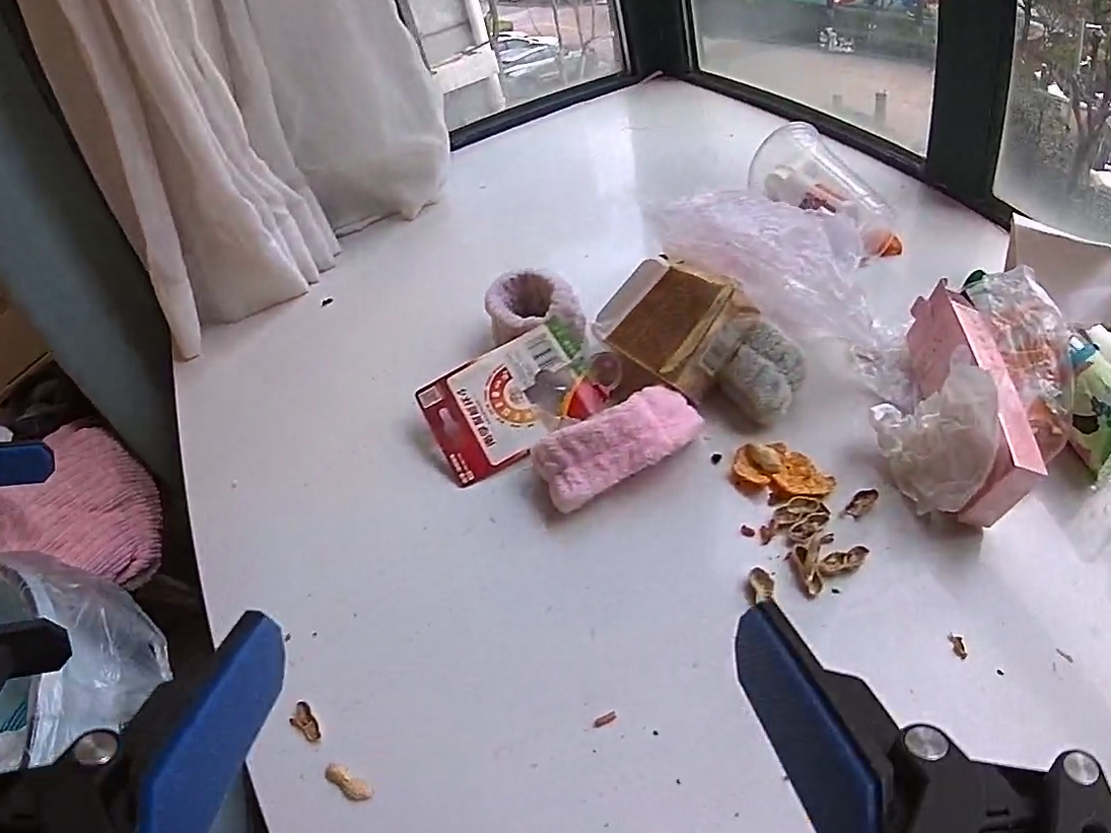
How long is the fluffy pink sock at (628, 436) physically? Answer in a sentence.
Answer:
It measures roughly 9.8cm.
